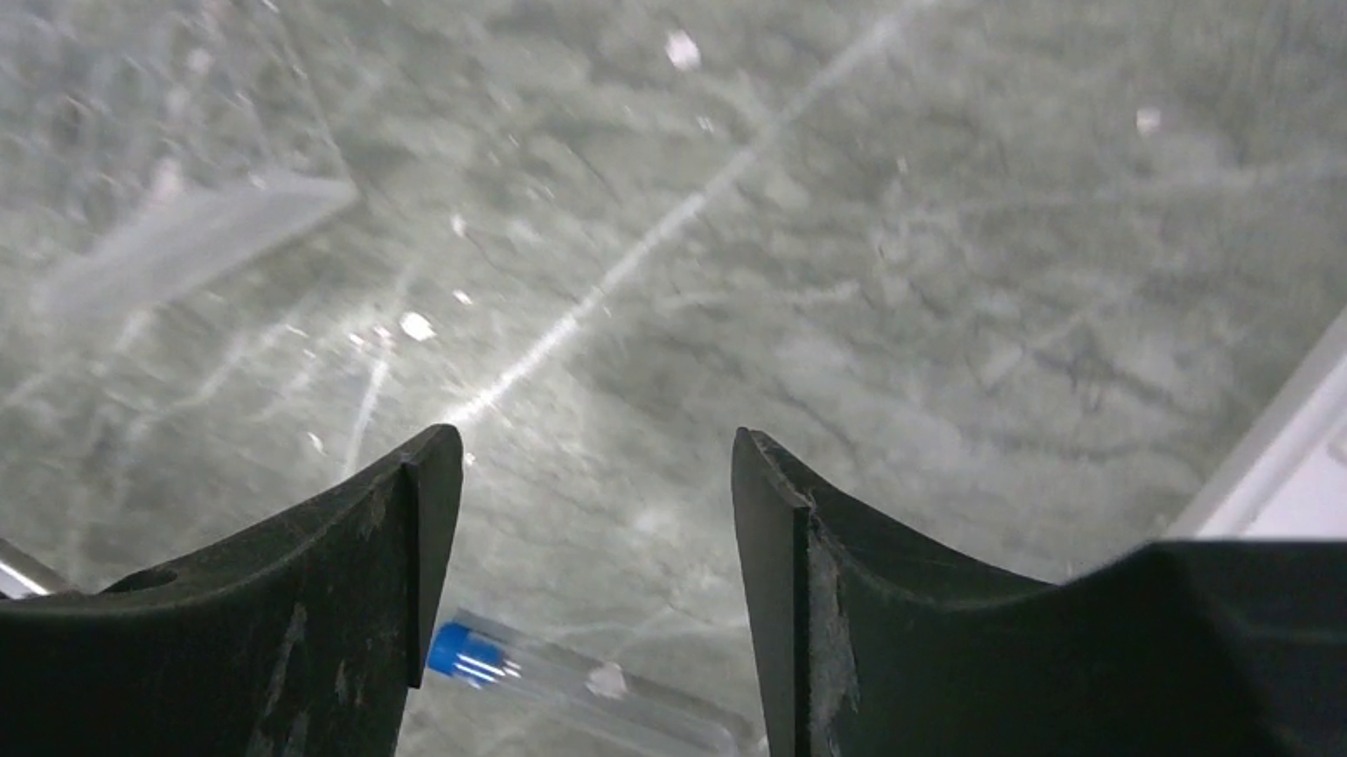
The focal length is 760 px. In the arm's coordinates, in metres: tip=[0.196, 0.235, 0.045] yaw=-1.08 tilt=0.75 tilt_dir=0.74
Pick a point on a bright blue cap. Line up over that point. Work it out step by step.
Bright blue cap: pixel (466, 658)
Where the gripper would land: (637, 406)
Gap right in the image ≈ -0.046 m
Gap up in the image ≈ -0.072 m
Image right, in the arm's axes = (cos(yaw), sin(yaw)) = (cos(-1.08), sin(-1.08)) = (0.471, -0.882)
Image up, in the arm's axes = (-sin(yaw), cos(yaw)) = (0.882, 0.471)
Move = gap right × image right + gap up × image up = -0.046 × (0.471, -0.882) + (-0.072) × (0.882, 0.471) = (-0.085, 0.007) m
New position = tip + move = (0.196, 0.235) + (-0.085, 0.007) = (0.111, 0.242) m
Length of the move = √((-0.085)² + 0.007²) = 0.085 m
Lined up already (within 0.02 m)? 0.085 ≥ 0.02, so no
